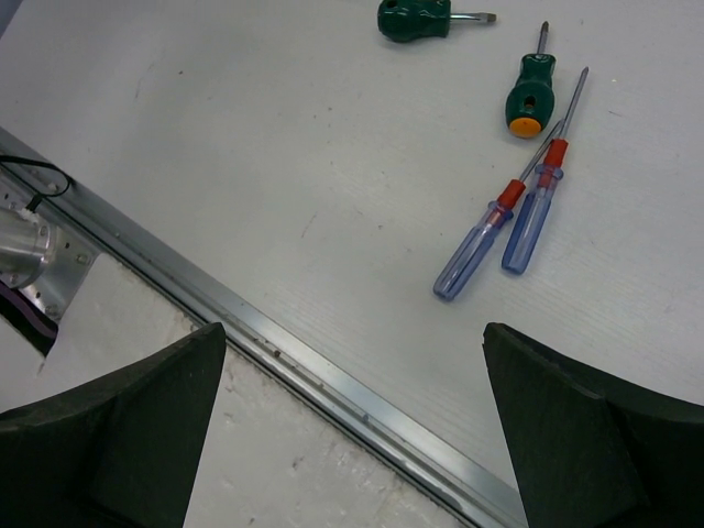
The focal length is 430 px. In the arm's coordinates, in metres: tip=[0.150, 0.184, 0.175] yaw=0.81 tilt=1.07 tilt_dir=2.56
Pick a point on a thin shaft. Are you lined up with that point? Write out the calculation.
Thin shaft: pixel (585, 72)
Going straight down, the gripper lands at: (431, 346)
Gap right in the picture ~ 0.126 m
Gap up in the picture ~ 0.200 m
Picture right, in the arm's axes = (cos(yaw), sin(yaw)) = (cos(0.81), sin(0.81)) = (0.689, 0.724)
Picture up, in the arm's axes = (-sin(yaw), cos(yaw)) = (-0.724, 0.689)
Move = gap right * picture right + gap up * picture up = 0.126 * (0.689, 0.724) + 0.200 * (-0.724, 0.689) = (-0.058, 0.229) m
Target = tip + move = (0.150, 0.184) + (-0.058, 0.229) = (0.092, 0.413) m
Distance to move = sqrt((-0.058)**2 + 0.229**2) = 0.236 m
Lined up (within 0.02 m)? 0.236 >= 0.02, so no
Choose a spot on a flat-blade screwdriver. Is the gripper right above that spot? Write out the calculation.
Flat-blade screwdriver: pixel (536, 204)
Going straight down, the gripper lands at: (431, 346)
Gap right in the picture ~ 0.081 m
Gap up in the picture ~ 0.098 m
Picture right, in the arm's axes = (cos(yaw), sin(yaw)) = (cos(0.81), sin(0.81)) = (0.689, 0.724)
Picture up, in the arm's axes = (-sin(yaw), cos(yaw)) = (-0.724, 0.689)
Move = gap right * picture right + gap up * picture up = 0.081 * (0.689, 0.724) + 0.098 * (-0.724, 0.689) = (-0.015, 0.126) m
Target = tip + move = (0.150, 0.184) + (-0.015, 0.126) = (0.135, 0.310) m
Distance to move = sqrt((-0.015)**2 + 0.126**2) = 0.127 m
Lined up (within 0.02 m)? 0.127 >= 0.02, so no
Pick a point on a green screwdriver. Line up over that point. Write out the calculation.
Green screwdriver: pixel (407, 21)
Going straight down, the gripper lands at: (431, 346)
Gap right in the picture ~ -0.003 m
Gap up in the picture ~ 0.260 m
Picture right, in the arm's axes = (cos(yaw), sin(yaw)) = (cos(0.81), sin(0.81)) = (0.689, 0.724)
Picture up, in the arm's axes = (-sin(yaw), cos(yaw)) = (-0.724, 0.689)
Move = gap right * picture right + gap up * picture up = -0.003 * (0.689, 0.724) + 0.260 * (-0.724, 0.689) = (-0.190, 0.177) m
Target = tip + move = (0.150, 0.184) + (-0.190, 0.177) = (-0.040, 0.361) m
Distance to move = sqrt((-0.190)**2 + 0.177**2) = 0.260 m
Lined up before moving (within 0.02 m)? 0.260 >= 0.02, so no
